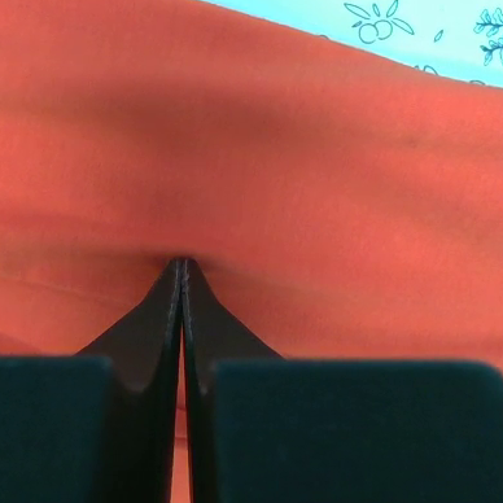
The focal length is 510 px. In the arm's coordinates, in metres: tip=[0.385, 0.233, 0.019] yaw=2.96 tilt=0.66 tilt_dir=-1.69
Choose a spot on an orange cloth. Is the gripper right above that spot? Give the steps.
Orange cloth: at (11, 128)
Where the gripper would land: (181, 270)
Offset right in the picture ~ -0.047 m
Offset up in the picture ~ 0.042 m
Picture right, in the arm's axes = (cos(yaw), sin(yaw)) = (cos(2.96), sin(2.96)) = (-0.984, 0.181)
Picture up, in the arm's axes = (-sin(yaw), cos(yaw)) = (-0.181, -0.984)
Move = offset right * picture right + offset up * picture up = -0.047 * (-0.984, 0.181) + 0.042 * (-0.181, -0.984) = (0.039, -0.050) m
Target = tip + move = (0.385, 0.233) + (0.039, -0.050) = (0.424, 0.183) m
Distance to move = sqrt(0.039**2 + (-0.050)**2) = 0.063 m
Lined up (within 0.02 m)? 0.063 >= 0.02, so no
